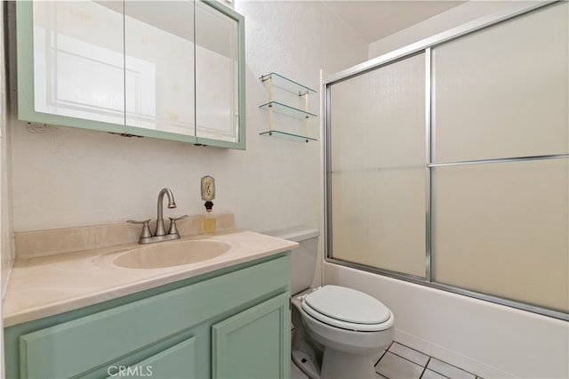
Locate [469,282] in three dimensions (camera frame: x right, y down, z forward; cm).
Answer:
(101, 51, 135)

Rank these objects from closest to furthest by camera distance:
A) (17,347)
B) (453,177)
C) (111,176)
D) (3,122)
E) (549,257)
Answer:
1. (17,347)
2. (3,122)
3. (111,176)
4. (549,257)
5. (453,177)

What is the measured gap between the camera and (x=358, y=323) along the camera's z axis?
3.44 feet

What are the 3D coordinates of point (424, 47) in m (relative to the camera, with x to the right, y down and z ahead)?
(0.83, -0.85, 1.48)

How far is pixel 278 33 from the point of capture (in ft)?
5.17

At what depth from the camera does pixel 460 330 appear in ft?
4.37

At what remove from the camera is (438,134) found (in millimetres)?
1448

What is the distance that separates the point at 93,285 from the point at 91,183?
1.65 ft

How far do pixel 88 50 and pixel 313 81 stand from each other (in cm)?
137

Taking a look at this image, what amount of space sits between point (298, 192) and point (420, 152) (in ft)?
2.64

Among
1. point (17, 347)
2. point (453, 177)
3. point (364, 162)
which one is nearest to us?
point (17, 347)

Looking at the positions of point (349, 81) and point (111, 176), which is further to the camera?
point (349, 81)

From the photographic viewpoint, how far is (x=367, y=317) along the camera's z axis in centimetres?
109

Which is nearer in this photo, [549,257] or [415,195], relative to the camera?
[549,257]

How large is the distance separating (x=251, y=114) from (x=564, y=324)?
70.0 inches

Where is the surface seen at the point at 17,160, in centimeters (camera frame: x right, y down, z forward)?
(-84, -9, 78)

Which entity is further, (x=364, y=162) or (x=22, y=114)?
(x=364, y=162)

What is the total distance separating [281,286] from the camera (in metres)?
0.92

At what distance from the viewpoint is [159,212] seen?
1004mm

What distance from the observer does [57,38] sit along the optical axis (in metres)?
0.81

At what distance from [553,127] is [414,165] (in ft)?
1.97

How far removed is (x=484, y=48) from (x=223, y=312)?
1.75 meters

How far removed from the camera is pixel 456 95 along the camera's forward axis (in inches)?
54.6
